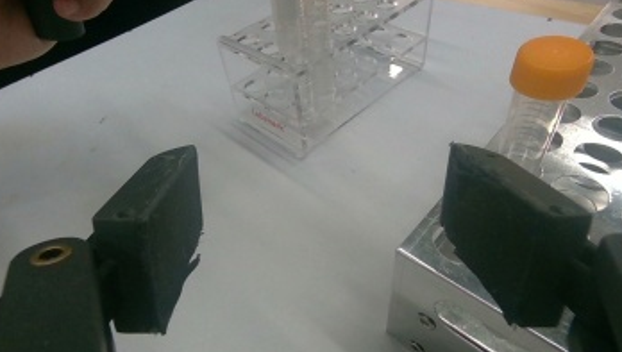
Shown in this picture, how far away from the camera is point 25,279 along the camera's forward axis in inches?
2.33

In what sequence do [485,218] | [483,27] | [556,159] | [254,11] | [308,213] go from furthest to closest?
[254,11]
[483,27]
[308,213]
[556,159]
[485,218]

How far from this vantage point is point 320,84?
0.263 meters

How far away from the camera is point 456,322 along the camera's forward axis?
14.5 cm

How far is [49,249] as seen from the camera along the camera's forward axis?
66 millimetres

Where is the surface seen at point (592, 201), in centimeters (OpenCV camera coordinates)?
(10.5, 0.9, 14.8)

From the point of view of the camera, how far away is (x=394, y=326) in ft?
0.598

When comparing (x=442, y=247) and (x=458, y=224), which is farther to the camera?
(x=442, y=247)

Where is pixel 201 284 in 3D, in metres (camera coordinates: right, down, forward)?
(-0.063, 0.063, 0.220)

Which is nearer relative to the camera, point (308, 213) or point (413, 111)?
point (308, 213)

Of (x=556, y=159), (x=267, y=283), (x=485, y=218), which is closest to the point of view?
(x=485, y=218)

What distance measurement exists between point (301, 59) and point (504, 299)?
0.655 ft

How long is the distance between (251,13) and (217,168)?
270 mm

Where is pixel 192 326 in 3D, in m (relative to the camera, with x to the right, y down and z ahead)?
(-0.063, 0.080, 0.203)

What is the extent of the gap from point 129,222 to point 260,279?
0.160m

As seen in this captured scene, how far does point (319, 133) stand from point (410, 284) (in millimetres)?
157

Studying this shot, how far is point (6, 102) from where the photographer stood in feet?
1.242

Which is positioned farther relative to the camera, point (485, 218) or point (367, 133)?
point (367, 133)

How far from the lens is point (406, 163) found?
10.77 inches

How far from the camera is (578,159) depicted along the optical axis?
0.164m

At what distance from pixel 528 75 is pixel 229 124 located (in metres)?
0.242

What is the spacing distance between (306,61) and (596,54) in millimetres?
161

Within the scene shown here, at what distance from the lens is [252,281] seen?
0.718 feet
